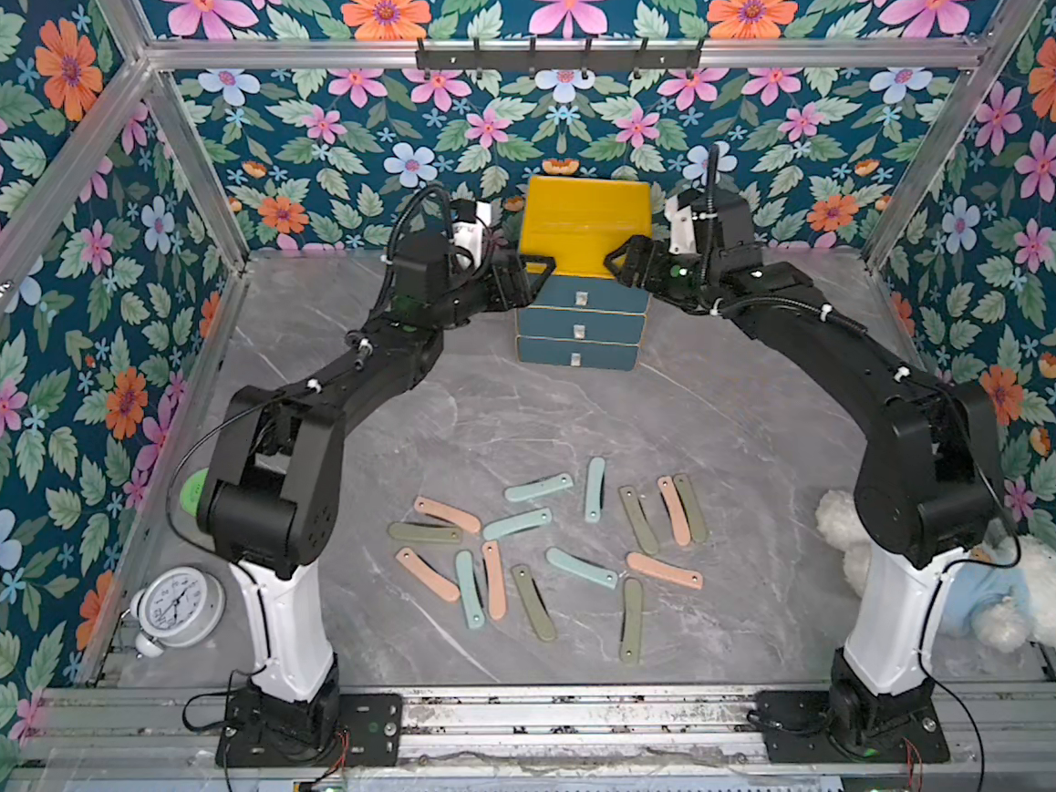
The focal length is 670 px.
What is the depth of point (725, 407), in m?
1.03
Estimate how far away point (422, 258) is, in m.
0.73
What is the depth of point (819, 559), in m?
0.88
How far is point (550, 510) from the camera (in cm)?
91.0
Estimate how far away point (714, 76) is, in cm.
99.8
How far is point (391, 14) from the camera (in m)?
0.92
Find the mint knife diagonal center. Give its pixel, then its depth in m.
(555, 555), 0.878 m
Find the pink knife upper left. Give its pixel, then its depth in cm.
(437, 509), 91.3 cm
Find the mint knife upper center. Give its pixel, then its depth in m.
(564, 481), 0.938 m
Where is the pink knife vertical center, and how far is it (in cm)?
(491, 549), 88.0 cm
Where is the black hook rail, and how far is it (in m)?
(479, 61), 0.936 m
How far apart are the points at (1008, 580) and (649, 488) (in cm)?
42.0
